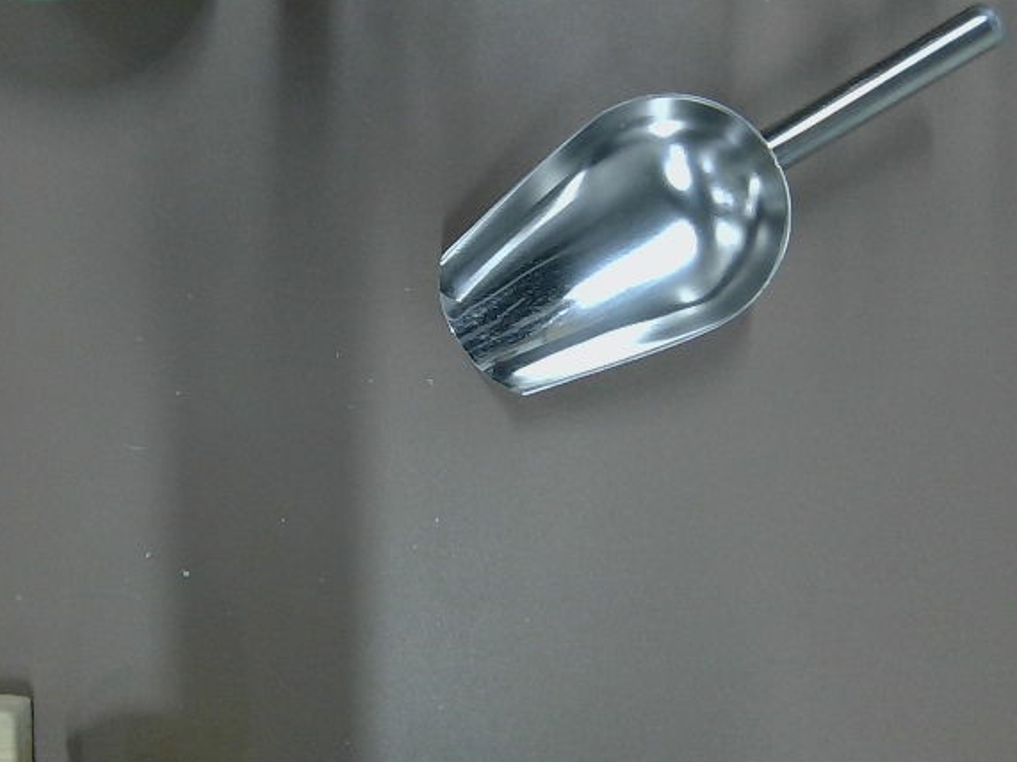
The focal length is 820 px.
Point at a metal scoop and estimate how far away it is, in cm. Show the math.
Location: (643, 235)
Edge pixels: (660, 97), (785, 250)
Size in pixels = √((785 − 660)² + (250 − 97)²) = 198 px
Real size ≈ 7.8 cm
Depth = focal length × real size / size in pixels = 820 × 7.8 / 198 = 32.3 cm
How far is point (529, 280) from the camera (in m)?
0.35
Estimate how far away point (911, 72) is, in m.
0.31
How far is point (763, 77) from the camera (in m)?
0.36
